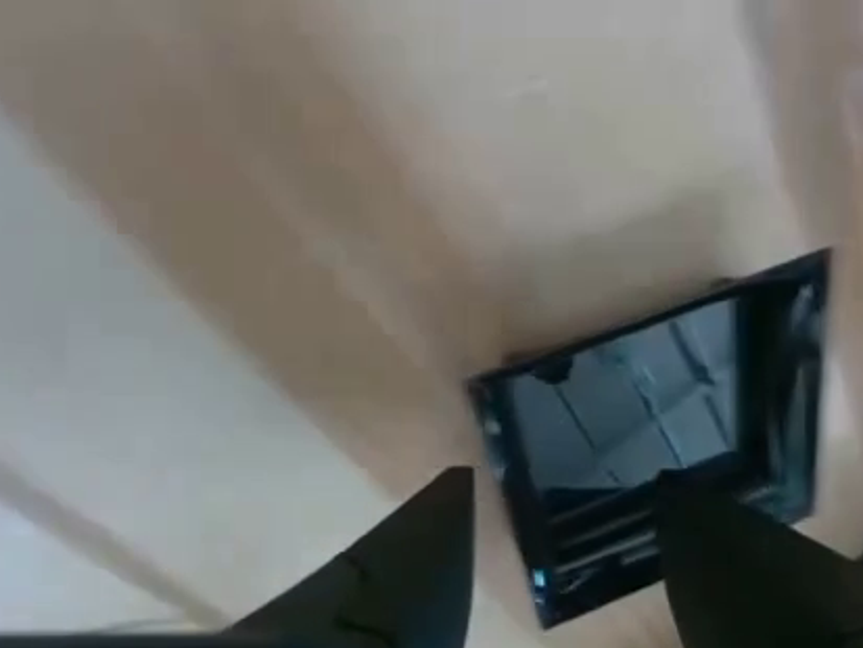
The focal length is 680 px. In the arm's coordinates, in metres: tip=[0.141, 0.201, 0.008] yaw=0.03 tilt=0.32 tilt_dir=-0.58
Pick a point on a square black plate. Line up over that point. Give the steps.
Square black plate: at (659, 429)
Spot straight below the gripper: (531, 427)
Offset right in the image ≈ 0.027 m
Offset up in the image ≈ -0.006 m
Image right, in the arm's axes = (cos(yaw), sin(yaw)) = (cos(0.03), sin(0.03)) = (1.000, 0.030)
Image up, in the arm's axes = (-sin(yaw), cos(yaw)) = (-0.030, 1.000)
Move = offset right × image right + offset up × image up = 0.027 × (1.000, 0.030) + (-0.006) × (-0.030, 1.000) = (0.027, -0.005) m
Target = tip + move = (0.141, 0.201) + (0.027, -0.005) = (0.168, 0.196) m
Length of the move = √(0.027² + (-0.005)²) = 0.027 m
Lined up before the move (within 0.02 m)? 0.027 ≥ 0.02, so no
